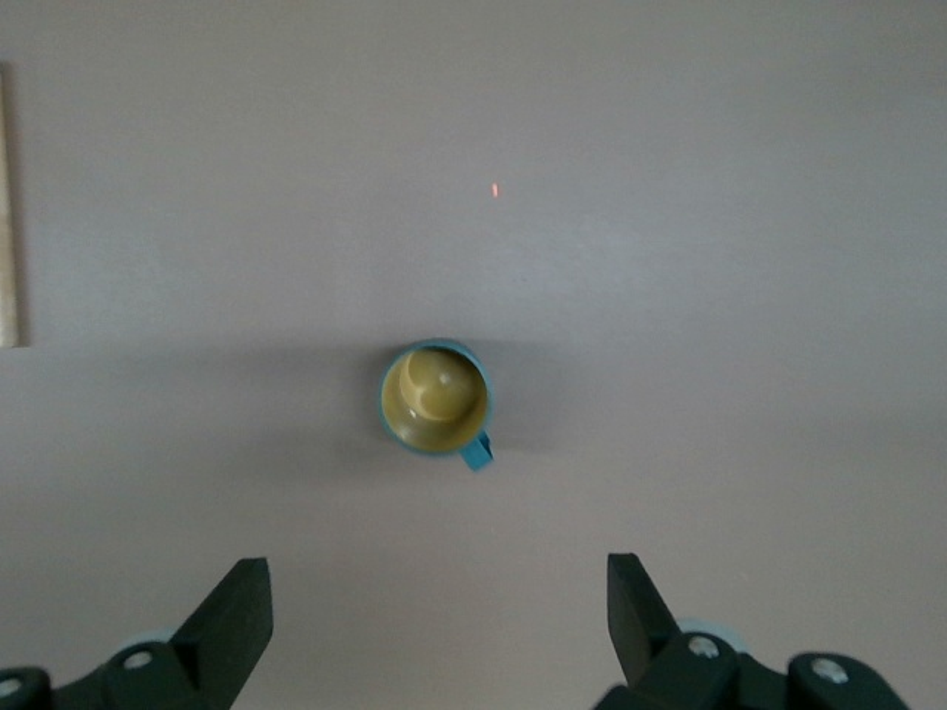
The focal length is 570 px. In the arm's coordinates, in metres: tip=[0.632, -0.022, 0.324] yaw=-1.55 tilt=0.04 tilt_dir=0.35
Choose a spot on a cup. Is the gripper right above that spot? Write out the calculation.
Cup: pixel (435, 392)
Going straight down, the gripper lands at: (465, 394)
Offset right in the image ≈ -0.026 m
Offset up in the image ≈ 0.002 m
Image right, in the arm's axes = (cos(yaw), sin(yaw)) = (cos(-1.55), sin(-1.55)) = (0.021, -1.000)
Image up, in the arm's axes = (-sin(yaw), cos(yaw)) = (1.000, 0.021)
Move = offset right × image right + offset up × image up = -0.026 × (0.021, -1.000) + 0.002 × (1.000, 0.021) = (0.001, 0.026) m
Goal = tip + move = (0.632, -0.022) + (0.001, 0.026) = (0.633, 0.004) m
Length of the move = √(0.001² + 0.026²) = 0.026 m
Lined up (within 0.02 m)? 0.026 ≥ 0.02, so no
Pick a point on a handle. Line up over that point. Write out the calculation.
Handle: pixel (478, 454)
Going straight down, the gripper lands at: (465, 394)
Offset right in the image ≈ 0.010 m
Offset up in the image ≈ -0.050 m
Image right, in the arm's axes = (cos(yaw), sin(yaw)) = (cos(-1.55), sin(-1.55)) = (0.021, -1.000)
Image up, in the arm's axes = (-sin(yaw), cos(yaw)) = (1.000, 0.021)
Move = offset right × image right + offset up × image up = 0.010 × (0.021, -1.000) + (-0.050) × (1.000, 0.021) = (-0.050, -0.011) m
Goal = tip + move = (0.632, -0.022) + (-0.050, -0.011) = (0.582, -0.033) m
Length of the move = √((-0.050)² + (-0.011)²) = 0.051 m
Lined up already (within 0.02 m)? 0.051 ≥ 0.02, so no
